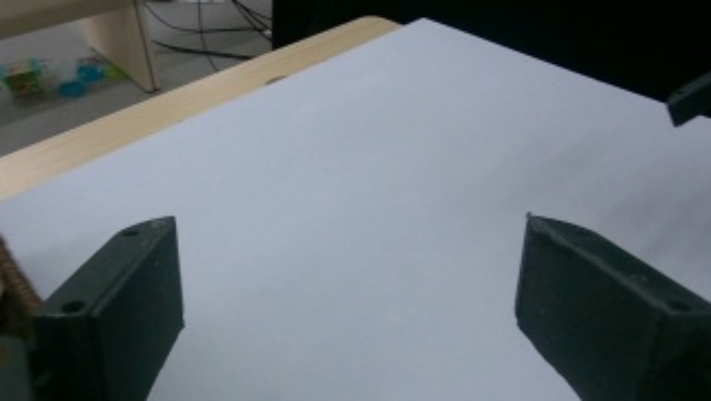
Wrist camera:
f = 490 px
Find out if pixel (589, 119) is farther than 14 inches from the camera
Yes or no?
yes

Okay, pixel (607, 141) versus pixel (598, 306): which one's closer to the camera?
pixel (598, 306)

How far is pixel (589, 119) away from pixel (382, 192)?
about 10 inches

